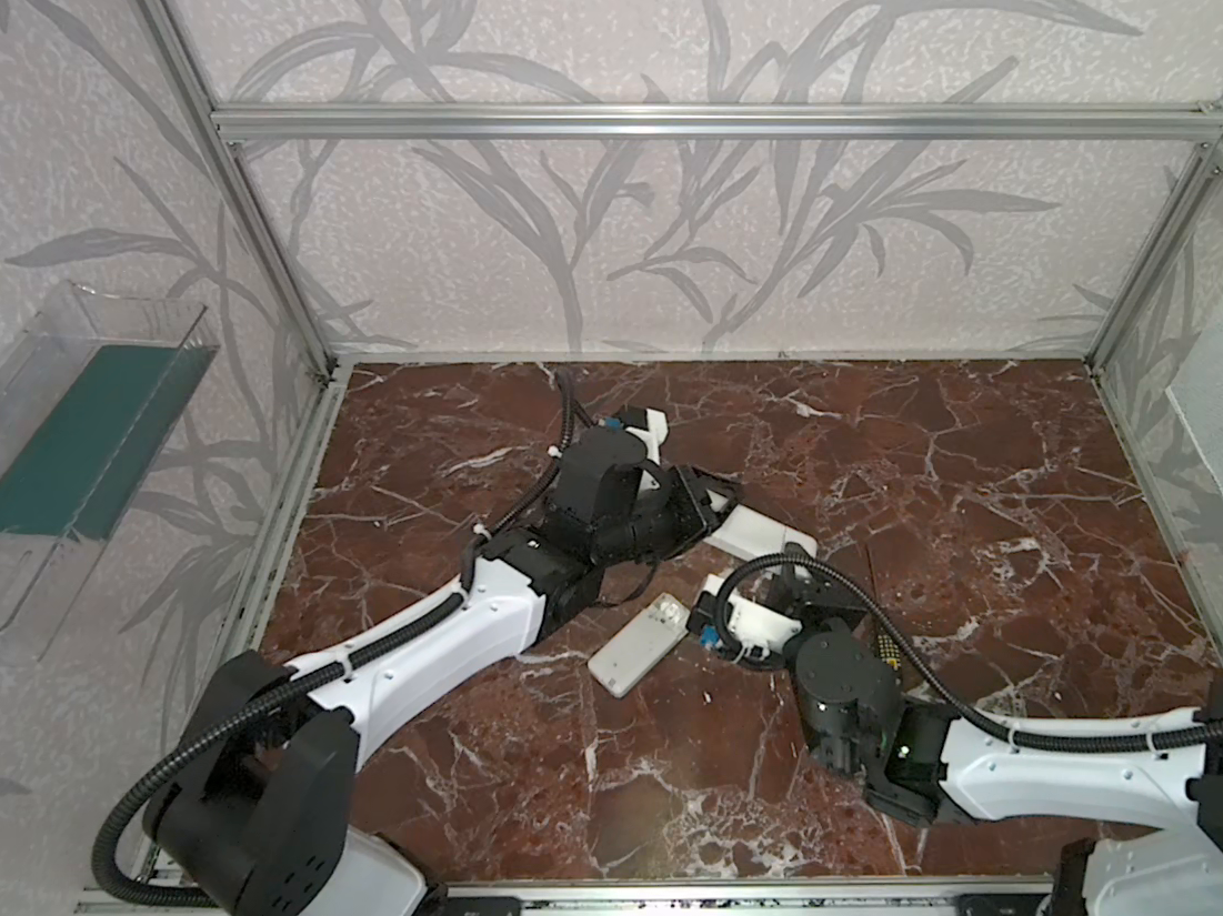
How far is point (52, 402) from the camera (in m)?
0.748
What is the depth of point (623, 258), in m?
1.163
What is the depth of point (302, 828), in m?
0.432
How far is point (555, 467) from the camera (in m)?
0.654
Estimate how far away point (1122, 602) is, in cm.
99.3
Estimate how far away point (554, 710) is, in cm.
90.4
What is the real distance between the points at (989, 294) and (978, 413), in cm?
18.3
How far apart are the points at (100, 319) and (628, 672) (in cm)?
65.1
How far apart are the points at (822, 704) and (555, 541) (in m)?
0.245
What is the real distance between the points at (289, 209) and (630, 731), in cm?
79.9
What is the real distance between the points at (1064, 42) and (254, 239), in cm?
102.5
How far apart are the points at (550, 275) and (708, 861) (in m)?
0.776
